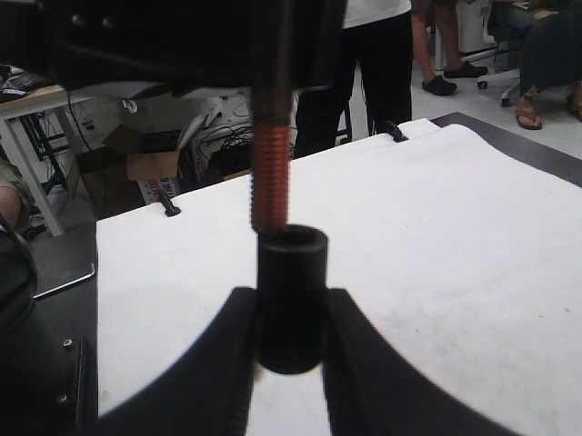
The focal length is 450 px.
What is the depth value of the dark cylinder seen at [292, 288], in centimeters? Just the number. 10.6
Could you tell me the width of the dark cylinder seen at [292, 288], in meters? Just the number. 0.016
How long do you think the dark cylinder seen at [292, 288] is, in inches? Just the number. 1.4
